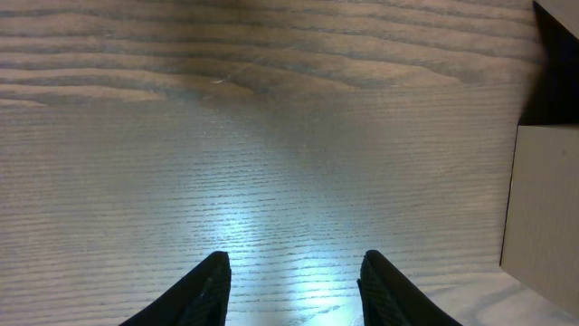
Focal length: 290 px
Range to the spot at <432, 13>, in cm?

21.5 centimetres.

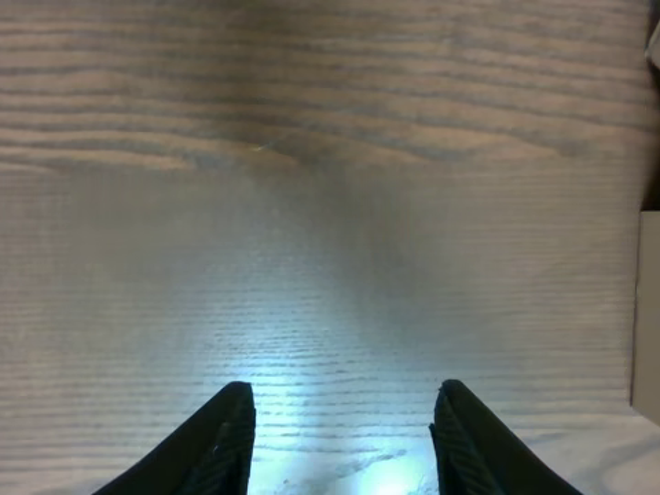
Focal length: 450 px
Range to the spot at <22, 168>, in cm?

25.0 centimetres.

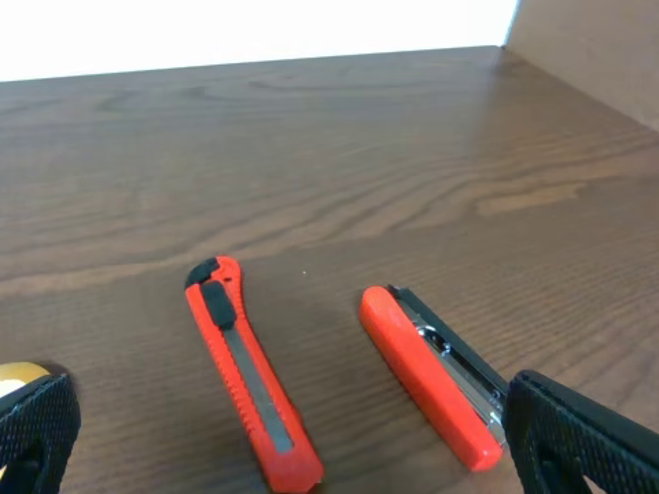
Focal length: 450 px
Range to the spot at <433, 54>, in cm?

63.0 centimetres.

